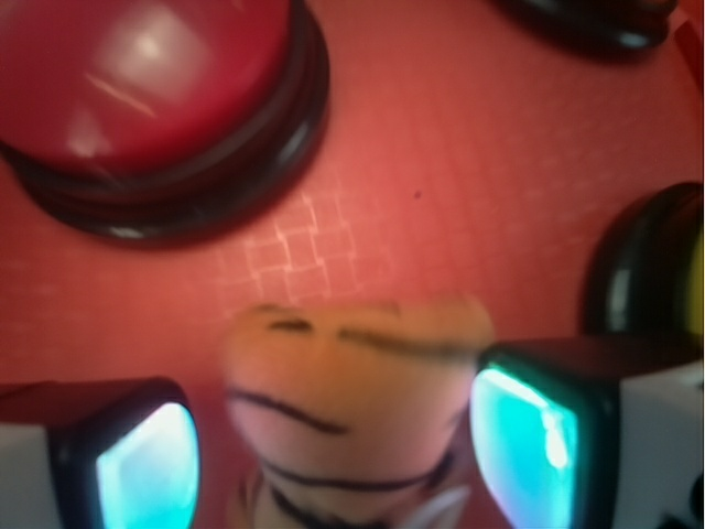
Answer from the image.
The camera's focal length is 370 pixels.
**What depth does the camera see the spot at x=99, y=154 at?**
about 2.6 inches

**Camera-to-spot at x=507, y=98 range?**
about 4.1 inches

**I want to know how far the spot at x=700, y=245 is from the camera.**
about 2.8 inches

**In terms of depth, which comes first from the camera: the spot at x=171, y=17 or the spot at x=435, y=235?**
the spot at x=171, y=17

**Who's closer to the camera, the spot at x=511, y=18 or the spot at x=379, y=436?**
the spot at x=379, y=436

